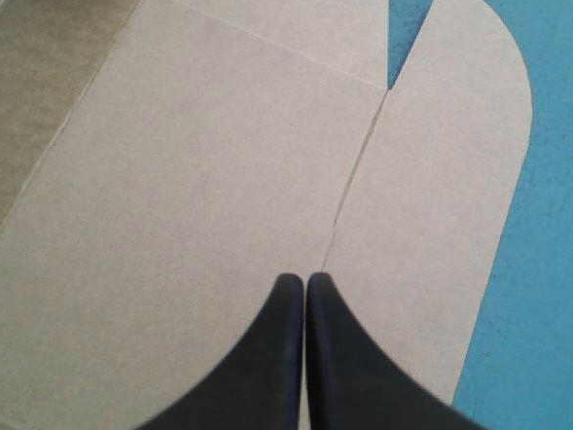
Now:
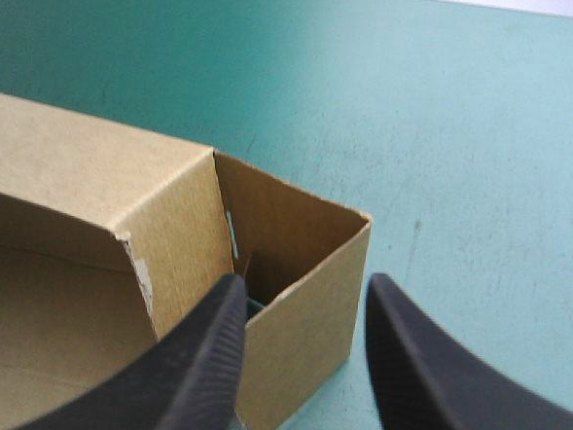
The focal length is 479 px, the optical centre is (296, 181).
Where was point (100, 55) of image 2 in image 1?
out of view
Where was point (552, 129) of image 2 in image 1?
out of view
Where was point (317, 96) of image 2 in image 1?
out of view
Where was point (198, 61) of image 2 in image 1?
out of view
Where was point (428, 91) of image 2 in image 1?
out of view
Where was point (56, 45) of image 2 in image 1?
out of view
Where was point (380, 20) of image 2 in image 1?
out of view
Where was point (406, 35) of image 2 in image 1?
out of view
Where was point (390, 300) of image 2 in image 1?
on the gripper
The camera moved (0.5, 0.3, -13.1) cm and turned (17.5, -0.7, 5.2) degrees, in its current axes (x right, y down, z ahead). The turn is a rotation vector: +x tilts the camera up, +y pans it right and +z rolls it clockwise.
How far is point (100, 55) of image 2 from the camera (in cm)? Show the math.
Same point in image 1: out of view, so can't triangulate
Estimated depth: about 60.6 cm
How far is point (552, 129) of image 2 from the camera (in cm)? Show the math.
Same point in image 1: out of view, so can't triangulate
Estimated depth: about 53.4 cm
